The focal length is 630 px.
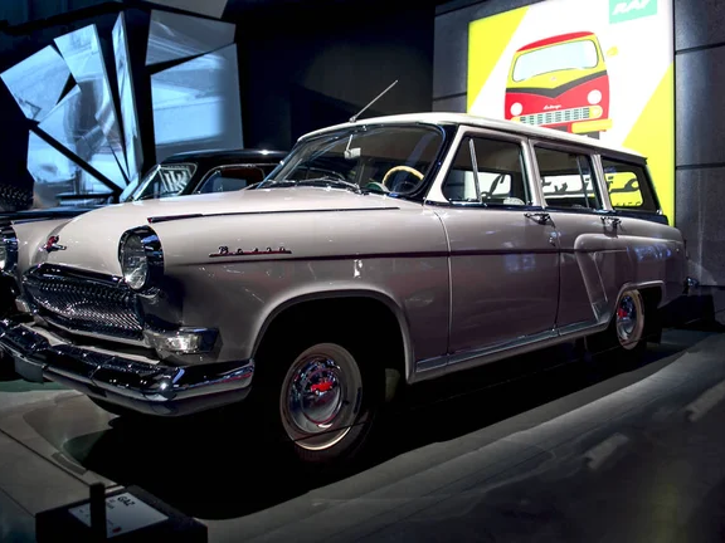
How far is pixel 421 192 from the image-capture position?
3052 mm

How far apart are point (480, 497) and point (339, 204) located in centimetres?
134

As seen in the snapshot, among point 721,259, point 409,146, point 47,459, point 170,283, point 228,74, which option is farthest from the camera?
point 228,74

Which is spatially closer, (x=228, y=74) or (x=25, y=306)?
(x=25, y=306)

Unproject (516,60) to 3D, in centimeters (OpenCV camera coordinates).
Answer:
(181, -247, 736)

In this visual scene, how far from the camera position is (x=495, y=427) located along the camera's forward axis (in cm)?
331

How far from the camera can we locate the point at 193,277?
7.21 ft

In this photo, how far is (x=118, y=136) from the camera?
11186 mm

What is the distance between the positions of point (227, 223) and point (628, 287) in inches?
124

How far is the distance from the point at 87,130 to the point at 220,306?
10.7m

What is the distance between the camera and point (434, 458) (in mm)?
2894

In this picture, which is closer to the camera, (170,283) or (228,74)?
(170,283)

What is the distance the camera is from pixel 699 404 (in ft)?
12.0

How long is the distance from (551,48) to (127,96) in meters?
7.43

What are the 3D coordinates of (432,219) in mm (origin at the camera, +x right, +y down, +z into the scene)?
(328, -245, 2945)

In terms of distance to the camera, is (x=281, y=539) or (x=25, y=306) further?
(x=25, y=306)

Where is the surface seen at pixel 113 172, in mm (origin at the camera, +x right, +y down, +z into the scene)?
(-4523, -1798, 11388)

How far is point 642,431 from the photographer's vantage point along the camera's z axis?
3191 millimetres

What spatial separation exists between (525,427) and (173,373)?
6.39 ft

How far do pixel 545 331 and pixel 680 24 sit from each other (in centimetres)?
437

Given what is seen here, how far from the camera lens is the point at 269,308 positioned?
7.67 ft

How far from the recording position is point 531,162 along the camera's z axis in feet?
12.2

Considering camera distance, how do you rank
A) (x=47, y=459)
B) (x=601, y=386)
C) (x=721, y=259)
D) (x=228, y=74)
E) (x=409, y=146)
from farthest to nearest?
(x=228, y=74) > (x=721, y=259) > (x=601, y=386) > (x=409, y=146) > (x=47, y=459)
